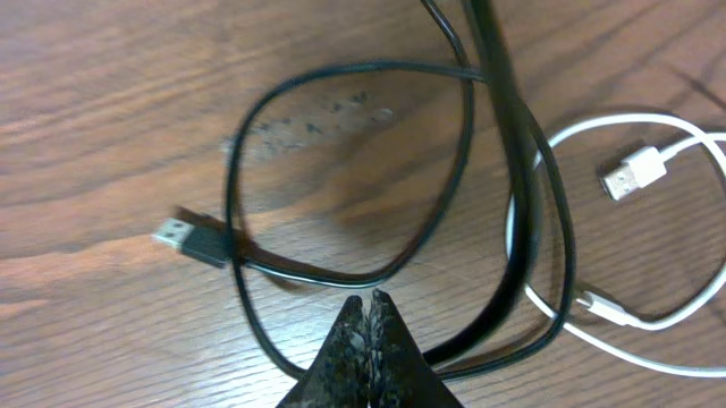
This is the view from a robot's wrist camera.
distance from camera to the USB plug near x=187, y=240: 166 millimetres
point x=56, y=86 z-depth: 176 millimetres
point x=619, y=306 distance from lens: 166 millimetres
line length point x=548, y=282 to the USB plug near x=187, y=240: 165 millimetres
range to point x=472, y=17: 172 millimetres
point x=428, y=283 depth value: 168 millimetres
point x=653, y=355 distance to camera: 165 millimetres
